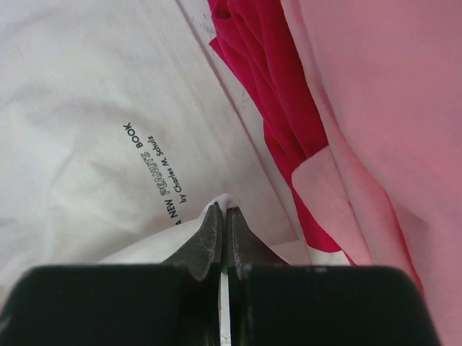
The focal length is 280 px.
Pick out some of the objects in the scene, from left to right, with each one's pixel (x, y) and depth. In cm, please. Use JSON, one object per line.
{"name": "red cloth", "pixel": [254, 39], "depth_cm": 12.9}
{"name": "pink cloth", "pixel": [384, 78], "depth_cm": 9.8}

